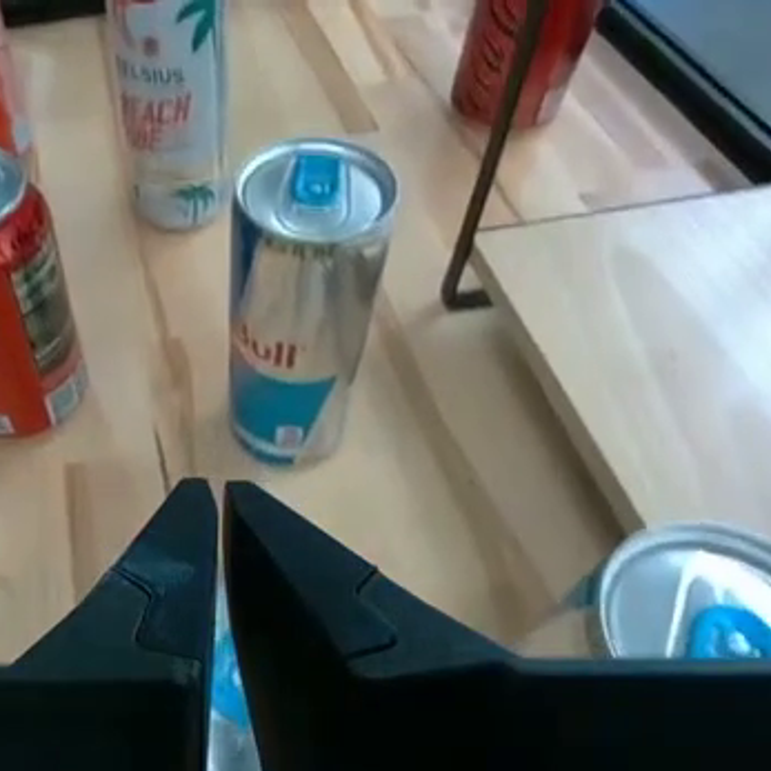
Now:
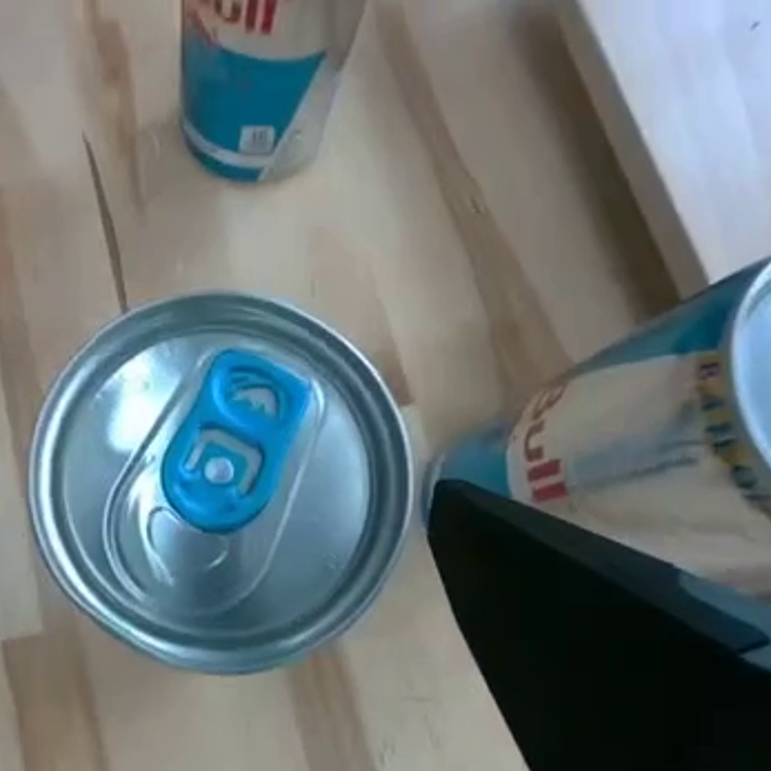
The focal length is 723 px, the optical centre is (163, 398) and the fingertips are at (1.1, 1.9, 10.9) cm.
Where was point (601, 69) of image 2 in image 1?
[553, 382]
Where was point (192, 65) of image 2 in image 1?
[237, 382]
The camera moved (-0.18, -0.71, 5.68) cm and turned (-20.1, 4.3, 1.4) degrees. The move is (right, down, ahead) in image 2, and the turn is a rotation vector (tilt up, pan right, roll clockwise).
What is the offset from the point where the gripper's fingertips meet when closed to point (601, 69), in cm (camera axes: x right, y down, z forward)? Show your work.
Same point in image 1: (553, 382)
Lens distortion: small
With the camera's turn undone = (553, 382) rotated by (20.1, -4.3, -1.4) degrees = (507, 111)
Parallax in x = 507 - 601 = -94 px
Pixels from centre = 507 - 163 = 344 px
Depth = (focal length * move right - pixels from centre * move ahead) / parallax = (723 * (-0.18) - 344 * 5.68) / (-94) = (-130.14 - 1953.92) / (-94) = -2084.06 / (-94) = 22.2 cm
Right of the camera ≈ 13.7 cm
Down from the camera ≈ -10.2 cm
From the fingertips = (right, down, depth) - fingertips = (13.7, -10.2, 22.2) - (1.1, 1.9, 10.9) = (12.6, -12.1, 11.3) cm
Between the fingers? no
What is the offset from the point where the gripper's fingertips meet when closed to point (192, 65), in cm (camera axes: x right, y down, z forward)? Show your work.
Same point in image 1: (237, 382)
Lens distortion: small
With the camera's turn undone = (237, 382) rotated by (20.1, -4.3, -1.4) degrees = (182, 114)
Parallax in y = 114 - 65 = 49 px
Pixels from centre = 114 - 398 = -284 px
Depth = (focal length * move down - pixels from centre * move ahead) / parallax = (723 * (-0.71) - (-284) * 5.68) / 49 = (-513.33 - (-1613.12)) / 49 = 1099.79 / 49 = 22.4 cm
Right of the camera = (x - centre x) * depth / focal length = (192 - 163) * 22.4 / 723 = 0.9 cm
Down from the camera = (y - centre y) * depth / focal length = (65 - 398) * 22.4 / 723 = -10.3 cm
From the fingertips = (right, down, depth) - fingertips = (0.9, -10.3, 22.4) - (1.1, 1.9, 10.9) = (-0.2, -12.2, 11.5) cm
Between the fingers? no
